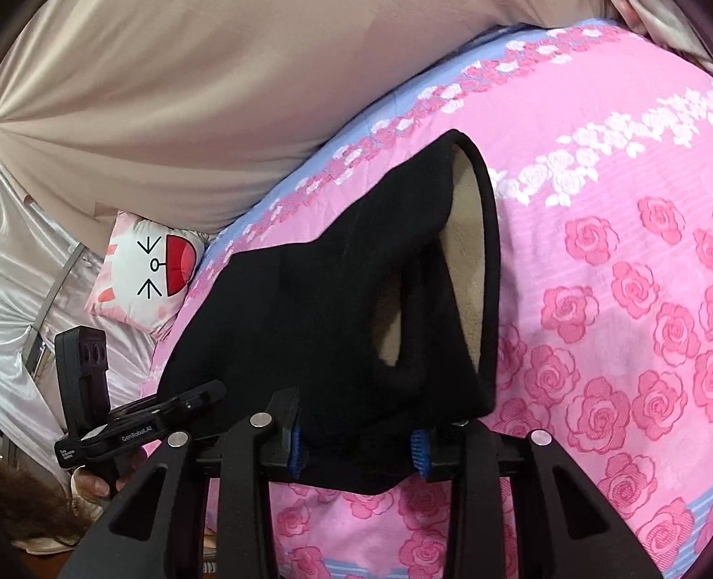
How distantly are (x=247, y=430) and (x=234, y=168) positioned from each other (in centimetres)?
64.1

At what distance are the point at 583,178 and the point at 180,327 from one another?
815 mm

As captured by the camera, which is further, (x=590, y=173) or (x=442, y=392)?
(x=590, y=173)

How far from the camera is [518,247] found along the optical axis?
0.515ft

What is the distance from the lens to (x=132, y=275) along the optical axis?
652mm

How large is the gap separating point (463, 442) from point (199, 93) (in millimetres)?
580

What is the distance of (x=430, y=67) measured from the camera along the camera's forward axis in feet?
1.322

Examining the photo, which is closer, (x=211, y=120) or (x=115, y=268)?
(x=211, y=120)

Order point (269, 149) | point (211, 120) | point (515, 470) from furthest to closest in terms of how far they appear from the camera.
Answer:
point (269, 149) > point (211, 120) > point (515, 470)

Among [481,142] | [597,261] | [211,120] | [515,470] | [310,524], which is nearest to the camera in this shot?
[515,470]

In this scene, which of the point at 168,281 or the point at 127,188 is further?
the point at 168,281

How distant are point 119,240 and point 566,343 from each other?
3.352ft

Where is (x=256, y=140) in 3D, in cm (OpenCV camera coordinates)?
(-20.0, -29.9, 49.1)

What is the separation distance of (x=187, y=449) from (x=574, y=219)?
0.718ft

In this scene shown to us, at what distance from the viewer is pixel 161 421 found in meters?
0.143

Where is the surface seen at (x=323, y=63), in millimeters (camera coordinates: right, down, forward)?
(-54, -365, 351)

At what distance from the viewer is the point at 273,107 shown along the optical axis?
417mm

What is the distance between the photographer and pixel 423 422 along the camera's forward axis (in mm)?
81

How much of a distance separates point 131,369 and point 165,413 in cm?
85.1

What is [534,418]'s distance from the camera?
0.103 metres

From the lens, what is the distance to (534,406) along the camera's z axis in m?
0.106

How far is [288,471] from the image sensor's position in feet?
0.211

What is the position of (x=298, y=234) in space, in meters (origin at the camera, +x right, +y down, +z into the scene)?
(-0.084, -0.079, 0.401)
